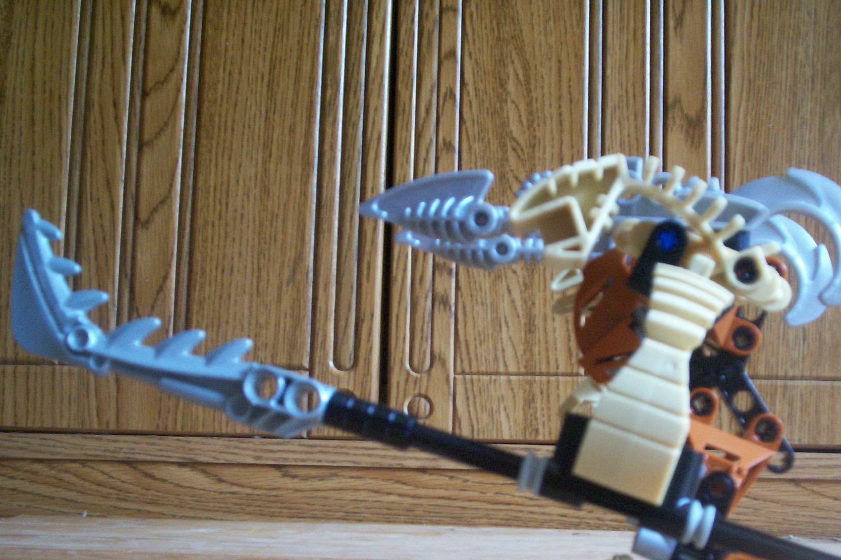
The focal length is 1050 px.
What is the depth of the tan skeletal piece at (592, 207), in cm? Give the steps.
Edges: (508, 219), (769, 246)
Actual span ≈ 6.0 cm
Span in pixels = sqrt((769 - 508)^2 + (246 - 219)^2) = 262 px
Depth = focal length * actual span / span in pixels = 1050 * 6.0 / 262 = 24.0 cm
